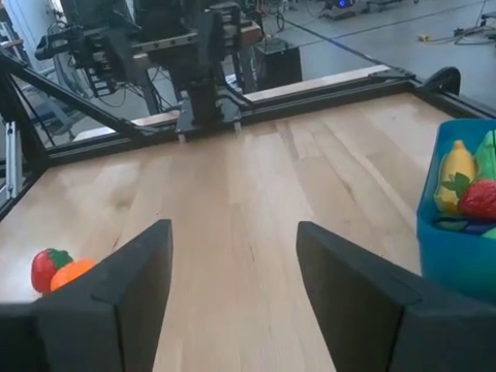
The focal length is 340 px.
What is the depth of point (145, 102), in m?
2.161
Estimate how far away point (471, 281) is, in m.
0.238
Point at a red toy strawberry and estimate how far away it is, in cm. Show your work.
Position in the image: (484, 205)
Endpoints: (475, 218), (484, 179)
Apparent span = sqrt((484 - 475)^2 + (218 - 179)^2) = 40 px
Real span ≈ 3.2 cm
Distance from the camera = focal length * real span / apparent span = 340 * 3.2 / 40 = 27.2 cm
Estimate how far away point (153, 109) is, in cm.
203.1
